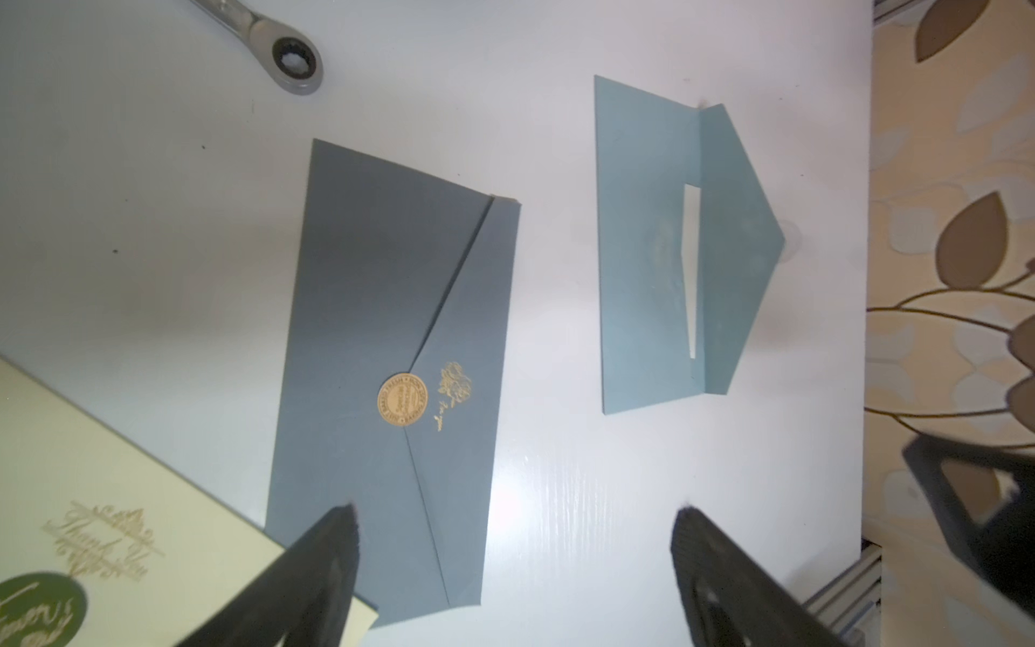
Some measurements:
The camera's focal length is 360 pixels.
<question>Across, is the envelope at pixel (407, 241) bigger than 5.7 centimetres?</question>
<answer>yes</answer>
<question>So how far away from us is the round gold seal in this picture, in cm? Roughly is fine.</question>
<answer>~19 centimetres</answer>
